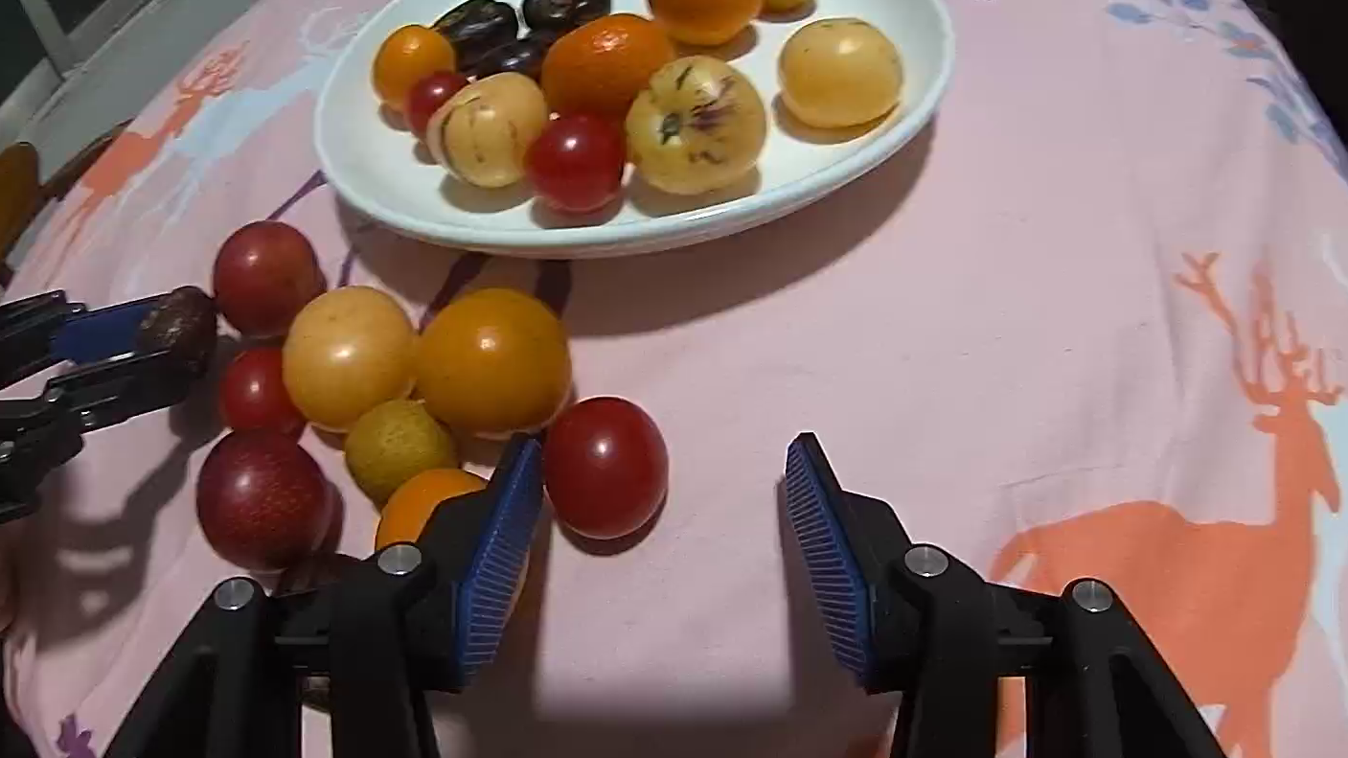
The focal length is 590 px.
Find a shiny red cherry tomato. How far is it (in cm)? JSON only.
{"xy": [607, 466], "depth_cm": 11.7}
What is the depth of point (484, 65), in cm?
20.1
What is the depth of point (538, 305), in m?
0.137
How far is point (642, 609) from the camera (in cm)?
11.8
